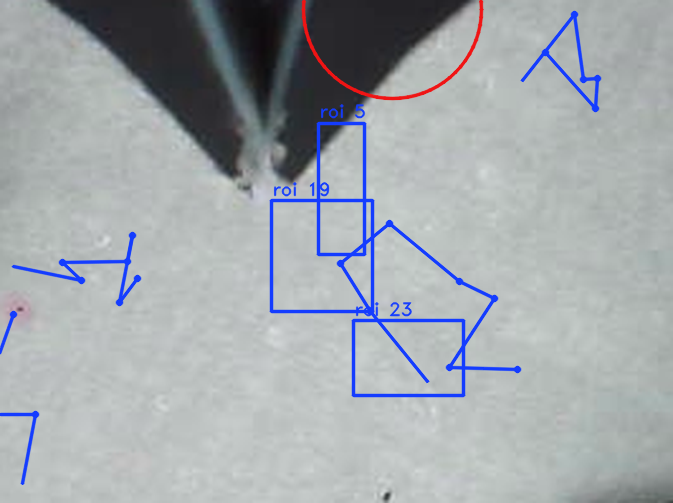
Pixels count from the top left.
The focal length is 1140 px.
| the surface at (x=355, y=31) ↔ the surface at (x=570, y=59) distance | 316 mm |
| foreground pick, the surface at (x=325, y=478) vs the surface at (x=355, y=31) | the surface at (x=355, y=31) |
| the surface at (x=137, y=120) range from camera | 411 mm |
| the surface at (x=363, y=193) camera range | 413 mm |
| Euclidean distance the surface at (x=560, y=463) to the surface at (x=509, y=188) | 107 mm |
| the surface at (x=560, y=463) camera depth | 431 mm |
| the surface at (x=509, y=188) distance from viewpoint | 409 mm |
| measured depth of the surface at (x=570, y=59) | 398 mm |
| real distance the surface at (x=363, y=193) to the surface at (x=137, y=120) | 85 mm |
